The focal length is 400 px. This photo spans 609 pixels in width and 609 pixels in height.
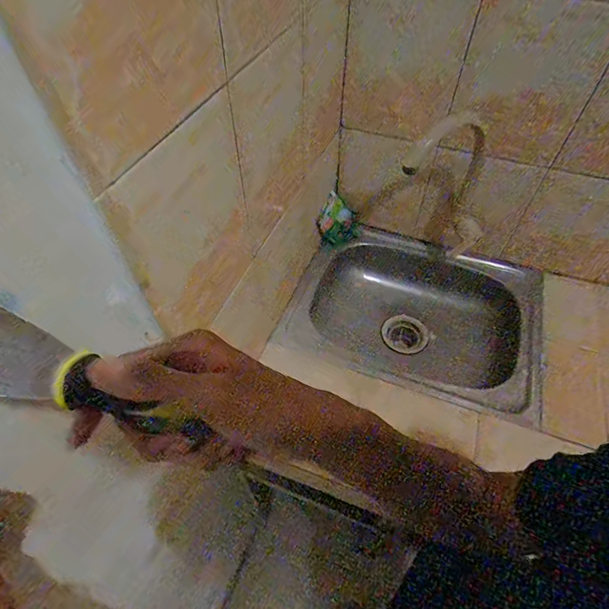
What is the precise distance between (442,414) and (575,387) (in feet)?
0.692

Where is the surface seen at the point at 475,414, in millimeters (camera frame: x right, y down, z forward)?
(292, 187, 675)

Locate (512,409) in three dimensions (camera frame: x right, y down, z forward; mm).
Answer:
(356, 180, 678)

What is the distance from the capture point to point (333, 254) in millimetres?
943

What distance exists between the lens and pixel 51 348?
0.247m

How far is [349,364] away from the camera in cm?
73.4

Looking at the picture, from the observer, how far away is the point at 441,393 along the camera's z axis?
27.43 inches

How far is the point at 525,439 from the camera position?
25.23 inches

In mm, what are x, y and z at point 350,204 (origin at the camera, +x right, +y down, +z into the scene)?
(99, -216, 858)

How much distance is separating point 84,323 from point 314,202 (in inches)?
24.01

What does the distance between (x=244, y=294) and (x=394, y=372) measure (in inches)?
12.28

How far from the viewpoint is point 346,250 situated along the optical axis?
928 millimetres

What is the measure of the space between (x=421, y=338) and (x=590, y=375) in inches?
12.90

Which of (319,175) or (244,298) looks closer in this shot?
(244,298)

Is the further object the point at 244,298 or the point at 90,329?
the point at 244,298

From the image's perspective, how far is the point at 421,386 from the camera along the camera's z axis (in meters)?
0.705

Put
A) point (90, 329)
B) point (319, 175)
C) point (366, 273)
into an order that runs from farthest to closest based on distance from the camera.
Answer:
point (366, 273)
point (319, 175)
point (90, 329)

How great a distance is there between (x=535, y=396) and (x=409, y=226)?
41.7cm

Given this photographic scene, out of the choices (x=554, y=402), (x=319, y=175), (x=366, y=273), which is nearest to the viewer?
(x=554, y=402)

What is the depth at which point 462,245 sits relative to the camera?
0.831 meters

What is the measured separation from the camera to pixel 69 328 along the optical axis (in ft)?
1.010

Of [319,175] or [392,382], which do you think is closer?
[392,382]

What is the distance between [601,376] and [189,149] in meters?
0.767
